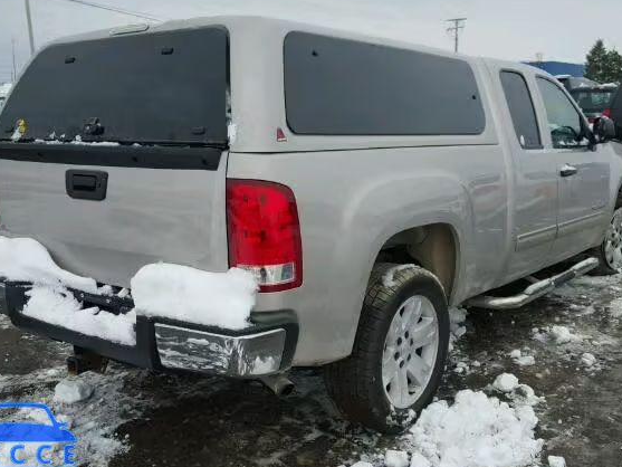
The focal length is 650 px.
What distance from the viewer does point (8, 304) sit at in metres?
3.05

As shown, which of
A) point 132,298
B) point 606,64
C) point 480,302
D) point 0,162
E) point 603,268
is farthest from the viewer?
point 606,64

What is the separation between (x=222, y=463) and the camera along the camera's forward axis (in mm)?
2949

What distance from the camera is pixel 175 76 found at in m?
2.66

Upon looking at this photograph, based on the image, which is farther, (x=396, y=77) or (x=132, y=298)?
(x=396, y=77)

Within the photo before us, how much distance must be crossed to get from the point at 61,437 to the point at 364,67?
2308 millimetres

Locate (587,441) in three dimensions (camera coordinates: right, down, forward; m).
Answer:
(1.34, 1.01, 3.15)

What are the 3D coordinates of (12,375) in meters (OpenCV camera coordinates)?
(-1.82, 0.87, 3.90)

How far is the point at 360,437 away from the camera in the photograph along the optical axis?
10.3ft

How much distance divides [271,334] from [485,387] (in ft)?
5.79

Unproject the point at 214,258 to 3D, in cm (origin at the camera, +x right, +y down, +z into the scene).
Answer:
(-37, 10, 247)

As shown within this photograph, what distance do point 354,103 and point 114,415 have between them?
6.60 ft

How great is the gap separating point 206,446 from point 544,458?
1576mm

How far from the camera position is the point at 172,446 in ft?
10.1

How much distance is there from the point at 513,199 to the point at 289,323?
6.59 feet

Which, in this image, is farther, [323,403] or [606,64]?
[606,64]

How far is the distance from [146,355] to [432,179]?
5.27 ft

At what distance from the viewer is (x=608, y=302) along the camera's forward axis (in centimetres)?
529

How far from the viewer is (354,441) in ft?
10.2

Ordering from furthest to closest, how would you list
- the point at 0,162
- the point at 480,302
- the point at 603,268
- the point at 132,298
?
the point at 603,268, the point at 480,302, the point at 0,162, the point at 132,298

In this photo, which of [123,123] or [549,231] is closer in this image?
[123,123]

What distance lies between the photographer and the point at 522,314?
504 cm

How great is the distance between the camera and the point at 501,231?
3.85 m
